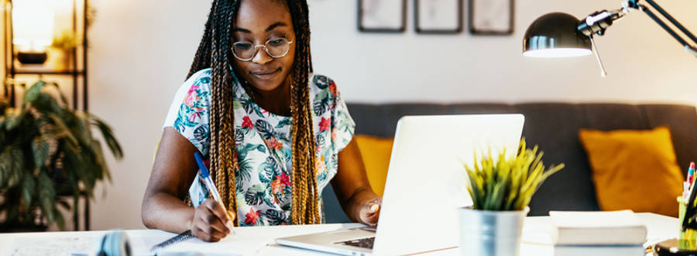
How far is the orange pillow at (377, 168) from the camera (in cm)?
233.7
